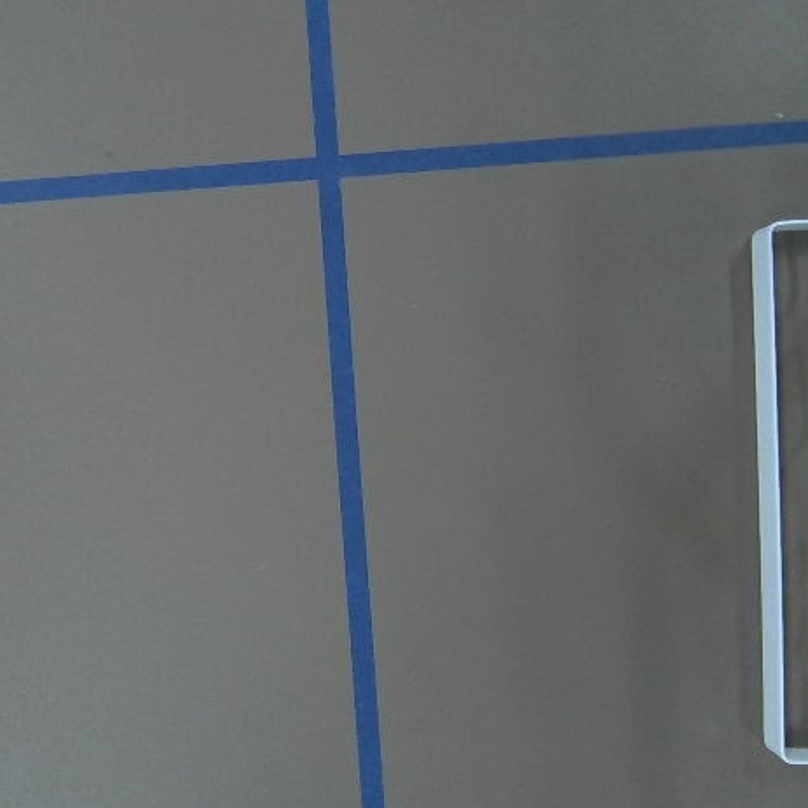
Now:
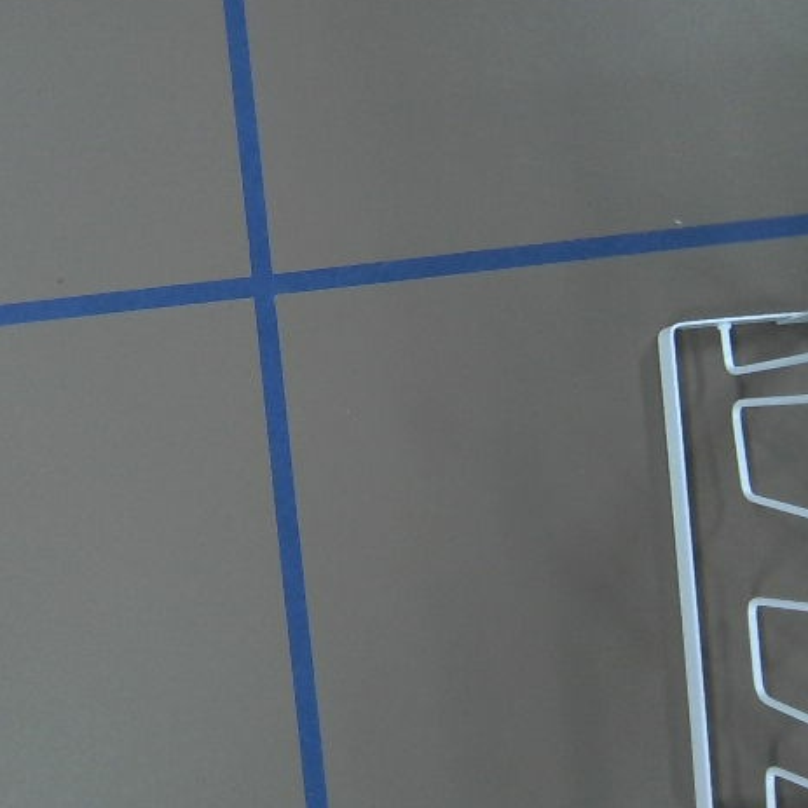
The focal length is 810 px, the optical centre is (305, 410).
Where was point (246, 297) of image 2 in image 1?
[310, 179]
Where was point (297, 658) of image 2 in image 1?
[351, 565]
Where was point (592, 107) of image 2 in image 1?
out of view
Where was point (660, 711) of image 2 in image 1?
[732, 632]
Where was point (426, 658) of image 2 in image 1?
[488, 569]
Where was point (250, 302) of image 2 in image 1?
[313, 185]
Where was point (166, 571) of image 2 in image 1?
[215, 469]
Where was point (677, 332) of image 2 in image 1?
[775, 232]
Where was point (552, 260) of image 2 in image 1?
[642, 151]
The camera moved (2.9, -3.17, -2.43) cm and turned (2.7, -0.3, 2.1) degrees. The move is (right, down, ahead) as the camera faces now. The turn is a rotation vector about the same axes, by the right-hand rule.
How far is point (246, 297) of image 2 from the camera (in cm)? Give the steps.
In image 1: (310, 179)
Lens distortion: small
With the camera's turn undone = (310, 179) rotated by (-2.7, 0.3, -2.1) degrees = (306, 220)
Parallax in y = 220 − 297 = -77 px
Pixels from centre = 220 − 410 = -190 px
Depth = (focal length × move down − pixels from centre × move ahead) / parallax = (810 × (-3.17) − (-190) × (-2.43)) / (-77) = (-2567.7 − 461.7) / (-77) = -3029.4 / (-77) = 39.3 cm
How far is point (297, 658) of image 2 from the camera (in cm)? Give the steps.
In image 1: (351, 565)
Lens distortion: small
With the camera's turn undone = (351, 565) rotated by (-2.7, 0.3, -2.1) degrees = (362, 603)
Parallax in x = 362 − 297 = 65 px
Pixels from centre = 362 − 305 = 57 px
Depth = (focal length × move right − pixels from centre × move ahead) / parallax = (810 × 2.9 − 57 × (-2.43)) / 65 = (2349 − (-138.51)) / 65 = 2487.51 / 65 = 38.3 cm
